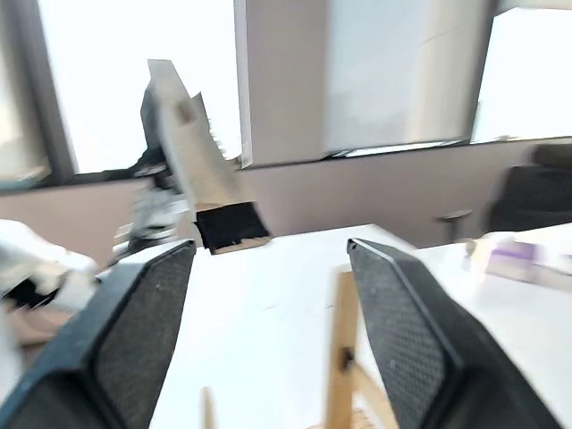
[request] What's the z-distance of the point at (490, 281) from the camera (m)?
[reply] Close to 0.638 m.
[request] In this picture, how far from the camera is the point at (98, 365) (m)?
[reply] The depth is 0.055 m.
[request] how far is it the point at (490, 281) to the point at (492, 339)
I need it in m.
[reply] ~0.740 m
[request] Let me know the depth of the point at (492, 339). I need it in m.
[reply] Looks like 0.055 m.
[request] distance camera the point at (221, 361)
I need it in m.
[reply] Maybe 0.488 m.
